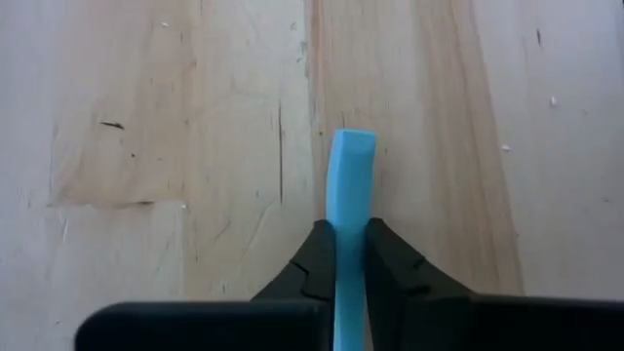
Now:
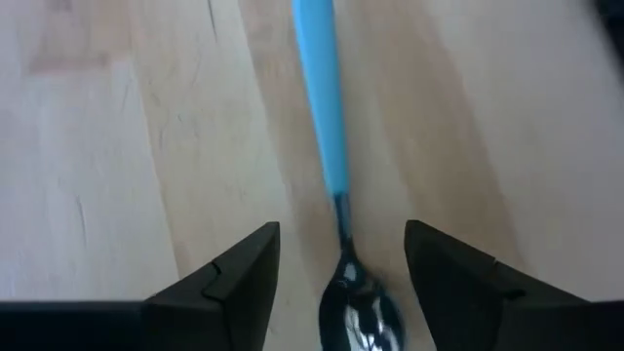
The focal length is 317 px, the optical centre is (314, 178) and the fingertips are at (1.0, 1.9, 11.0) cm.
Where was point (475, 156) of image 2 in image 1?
out of view
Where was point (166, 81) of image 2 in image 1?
[214, 242]
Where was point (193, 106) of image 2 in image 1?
[240, 279]
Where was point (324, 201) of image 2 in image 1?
out of view
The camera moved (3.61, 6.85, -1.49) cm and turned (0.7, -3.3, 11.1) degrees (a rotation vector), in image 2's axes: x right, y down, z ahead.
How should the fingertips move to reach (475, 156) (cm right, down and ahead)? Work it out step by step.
Match in image 1: out of view, so can't triangulate
Estimated depth: about 12.2 cm
Right of the camera = (x - centre x) * depth / focal length = (475 - 314) * 12.2 / 317 = 6.2 cm
Down from the camera = (y - centre y) * depth / focal length = (156 - 178) * 12.2 / 317 = -0.8 cm
Offset = (right, down, depth) - fingertips = (6.2, -0.8, 12.2) - (1.0, 1.9, 11.0) = (5.2, -2.7, 1.2) cm
Between the fingers? no
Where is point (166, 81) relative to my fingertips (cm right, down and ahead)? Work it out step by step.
Match in image 1: (214, 242)
Lens distortion: small
With the camera's turn undone = (214, 242) rotated by (-0.7, 3.3, -11.1) degrees = (248, 261)
Disparity in y = 261 - 81 = 180 px
Pixels from centre = 261 - 178 = 83 px
Depth = (focal length * move down - pixels from centre * move ahead) / disparity = (317 * 6.85 - 83 * (-1.49)) / 180 = (2171.45 - (-123.67)) / 180 = 2295.12 / 180 = 12.8 cm
Right of the camera = (x - centre x) * depth / focal length = (166 - 314) * 12.8 / 317 = -6.0 cm
Down from the camera = (y - centre y) * depth / focal length = (81 - 178) * 12.8 / 317 = -3.9 cm
Offset = (right, down, depth) - fingertips = (-6.0, -3.9, 12.8) - (1.0, 1.9, 11.0) = (-7.0, -5.8, 1.8) cm
Between the fingers? no
